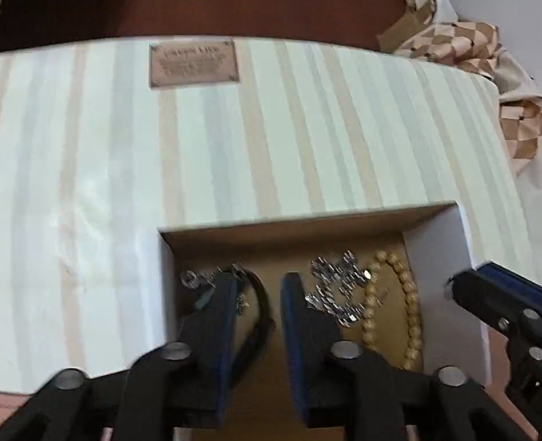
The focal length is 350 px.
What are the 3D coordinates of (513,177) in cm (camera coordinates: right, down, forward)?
(25.3, -3.8, 29.9)

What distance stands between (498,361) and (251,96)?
0.315 meters

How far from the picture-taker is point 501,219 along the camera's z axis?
282mm

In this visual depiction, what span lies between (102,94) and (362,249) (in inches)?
9.29

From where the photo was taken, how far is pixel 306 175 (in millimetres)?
258

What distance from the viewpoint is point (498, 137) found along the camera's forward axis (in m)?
0.309

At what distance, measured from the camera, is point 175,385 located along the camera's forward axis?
71 millimetres

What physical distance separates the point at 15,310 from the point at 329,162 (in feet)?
0.853

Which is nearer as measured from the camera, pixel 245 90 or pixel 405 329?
pixel 405 329

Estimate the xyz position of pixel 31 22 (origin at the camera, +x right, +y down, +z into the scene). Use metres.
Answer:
(-0.714, -0.578, 0.740)

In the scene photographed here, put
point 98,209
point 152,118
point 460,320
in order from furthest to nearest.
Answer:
1. point 152,118
2. point 98,209
3. point 460,320

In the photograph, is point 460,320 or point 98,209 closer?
point 460,320

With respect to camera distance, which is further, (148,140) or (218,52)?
(218,52)

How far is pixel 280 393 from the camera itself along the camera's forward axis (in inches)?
8.38

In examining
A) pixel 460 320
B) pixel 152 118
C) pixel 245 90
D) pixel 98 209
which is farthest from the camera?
pixel 245 90

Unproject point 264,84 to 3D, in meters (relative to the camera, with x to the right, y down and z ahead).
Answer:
(-0.004, -0.112, 0.274)

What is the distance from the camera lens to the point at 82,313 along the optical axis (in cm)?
20.5

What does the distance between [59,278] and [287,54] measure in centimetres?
26.0

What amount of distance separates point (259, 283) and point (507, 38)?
924 mm

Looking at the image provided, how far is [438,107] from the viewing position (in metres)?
0.303

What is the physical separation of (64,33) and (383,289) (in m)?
0.999

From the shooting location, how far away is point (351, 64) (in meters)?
0.297

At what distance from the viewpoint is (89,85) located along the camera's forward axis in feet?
0.811
